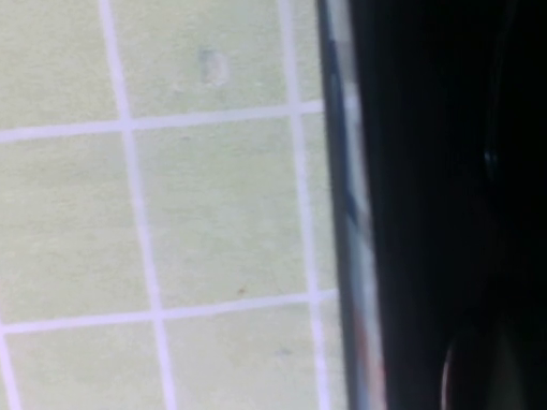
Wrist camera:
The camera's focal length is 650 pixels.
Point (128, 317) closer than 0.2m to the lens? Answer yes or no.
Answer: Yes.
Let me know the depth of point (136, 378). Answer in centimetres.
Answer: Depth: 17.5cm.
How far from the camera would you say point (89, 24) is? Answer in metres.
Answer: About 0.153m.
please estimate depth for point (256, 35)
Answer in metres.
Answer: Looks like 0.155m.
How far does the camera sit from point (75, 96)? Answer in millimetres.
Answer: It's 157mm away.
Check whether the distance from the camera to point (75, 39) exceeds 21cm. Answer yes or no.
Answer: No.
